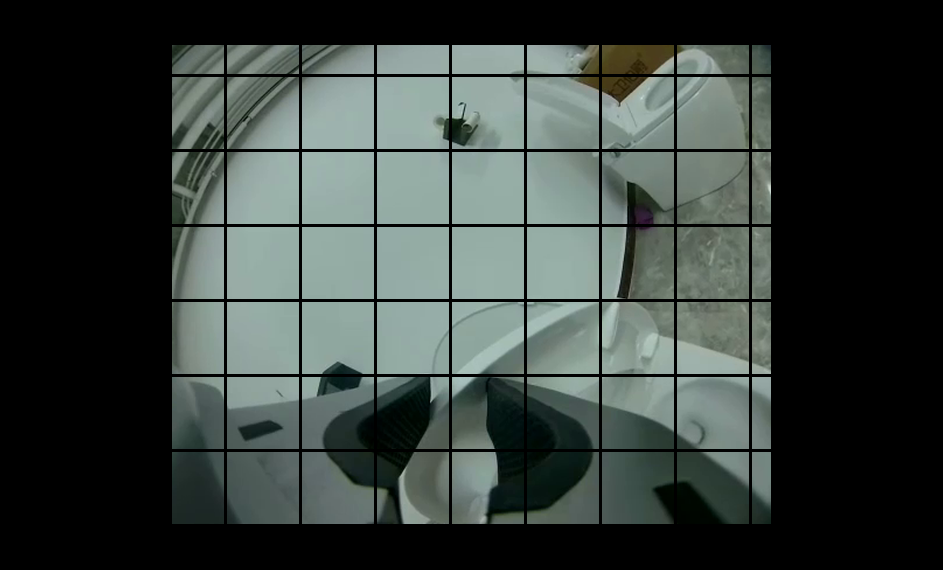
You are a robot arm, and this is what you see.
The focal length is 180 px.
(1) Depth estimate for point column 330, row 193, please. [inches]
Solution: approximately 20.9 inches
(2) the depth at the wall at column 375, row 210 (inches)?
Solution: approximately 22.2 inches
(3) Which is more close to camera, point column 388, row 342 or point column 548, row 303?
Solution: point column 548, row 303
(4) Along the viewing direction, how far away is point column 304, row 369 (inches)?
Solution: approximately 18.0 inches
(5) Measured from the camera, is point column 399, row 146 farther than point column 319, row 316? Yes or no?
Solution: yes
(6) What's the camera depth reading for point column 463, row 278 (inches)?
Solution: approximately 23.9 inches
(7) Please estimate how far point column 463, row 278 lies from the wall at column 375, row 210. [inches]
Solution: approximately 16.1 inches
